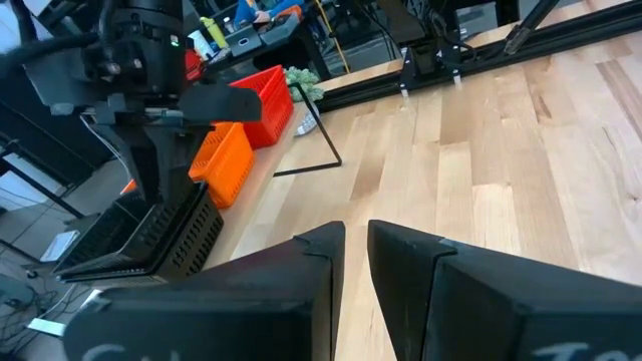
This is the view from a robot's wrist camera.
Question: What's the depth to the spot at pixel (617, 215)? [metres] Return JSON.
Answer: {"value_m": 0.366}

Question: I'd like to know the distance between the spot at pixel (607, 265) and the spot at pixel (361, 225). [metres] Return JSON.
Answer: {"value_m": 0.309}

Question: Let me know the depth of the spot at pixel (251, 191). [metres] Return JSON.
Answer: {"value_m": 0.442}

